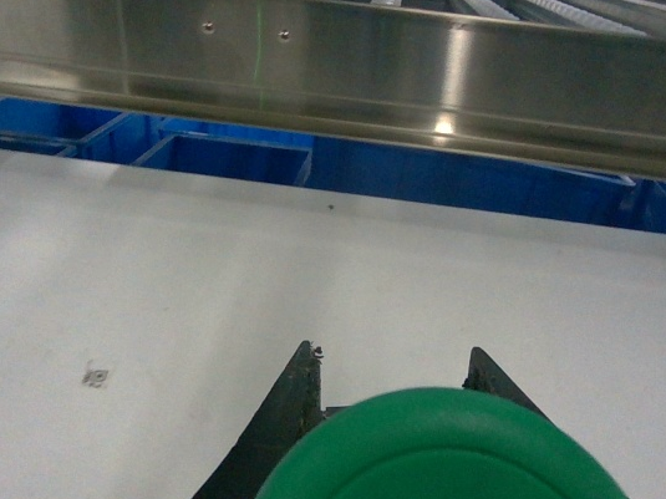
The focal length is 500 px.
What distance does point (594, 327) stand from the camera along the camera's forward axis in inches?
14.49

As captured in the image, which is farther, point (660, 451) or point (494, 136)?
point (494, 136)

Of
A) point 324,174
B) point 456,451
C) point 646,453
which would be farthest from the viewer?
point 324,174

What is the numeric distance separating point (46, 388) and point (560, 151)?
397 mm

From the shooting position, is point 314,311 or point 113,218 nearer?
point 314,311

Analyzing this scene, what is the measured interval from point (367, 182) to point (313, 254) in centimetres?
35.7

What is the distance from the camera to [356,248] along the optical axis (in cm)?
41.6

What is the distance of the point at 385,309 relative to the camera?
14.46 inches

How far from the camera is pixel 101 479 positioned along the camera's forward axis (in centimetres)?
26.4

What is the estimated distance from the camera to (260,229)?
0.43m

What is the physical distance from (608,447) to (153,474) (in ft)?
0.86

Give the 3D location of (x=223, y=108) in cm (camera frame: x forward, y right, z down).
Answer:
(39.9, -8.7, -11.3)

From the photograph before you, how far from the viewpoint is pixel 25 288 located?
1.190ft

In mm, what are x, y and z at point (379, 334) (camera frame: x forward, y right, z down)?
(349, 32, 60)

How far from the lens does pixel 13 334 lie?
331 millimetres

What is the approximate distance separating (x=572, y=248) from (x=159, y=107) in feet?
1.22

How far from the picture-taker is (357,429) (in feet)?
0.21

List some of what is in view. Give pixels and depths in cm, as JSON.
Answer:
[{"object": "green button", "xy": [442, 468], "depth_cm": 6.1}, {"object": "white table", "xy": [188, 276], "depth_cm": 38.0}]
